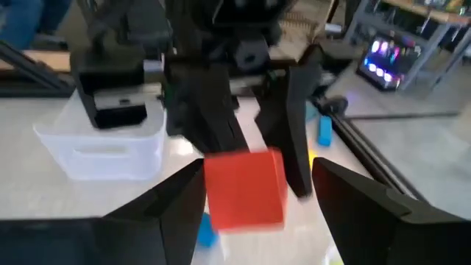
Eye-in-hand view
<question>Is the blue block at (324,137) still farther away than 9.3 inches along the line the tool tip is pointing? Return JSON.</question>
<answer>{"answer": true}</answer>
<question>Please say if the blue block at (324,137) is on the left or right of the tool. Return JSON.</question>
<answer>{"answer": "right"}</answer>
